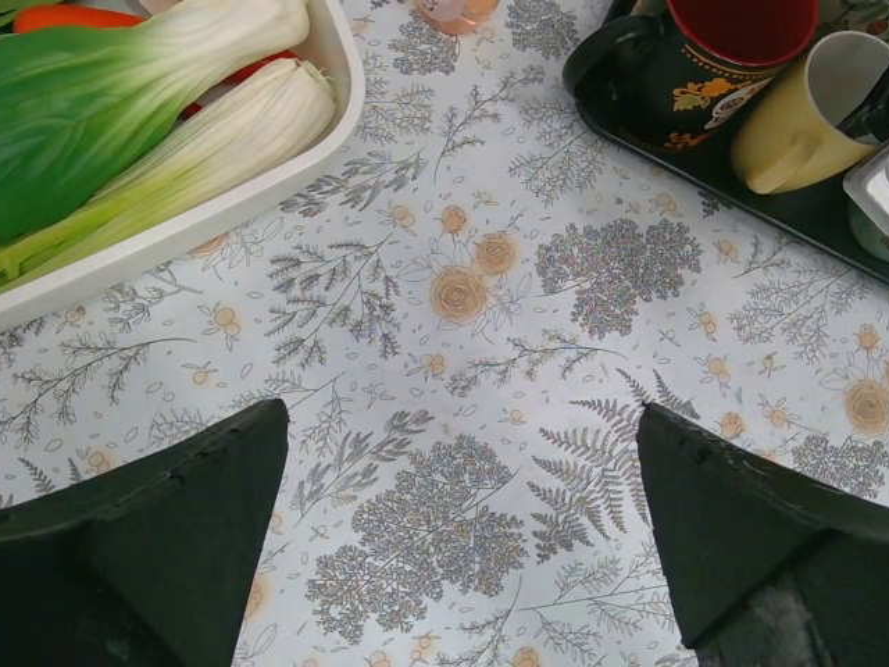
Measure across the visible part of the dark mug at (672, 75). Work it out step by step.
True size ≈ 12.8 cm
Endpoints: (564, 75), (774, 75)
Size in pixels = 774 - 564 = 210 px
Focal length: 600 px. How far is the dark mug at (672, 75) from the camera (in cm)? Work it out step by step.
Distance from the camera = focal length × true size / size in pixels = 600 × 12.8 / 210 = 36.6 cm
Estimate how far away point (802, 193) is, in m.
0.474
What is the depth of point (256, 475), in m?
0.129
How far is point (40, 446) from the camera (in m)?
0.366
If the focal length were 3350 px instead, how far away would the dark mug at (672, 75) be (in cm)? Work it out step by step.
Distance from the camera = focal length × true size / size in pixels = 3350 × 12.8 / 210 = 204.2 cm
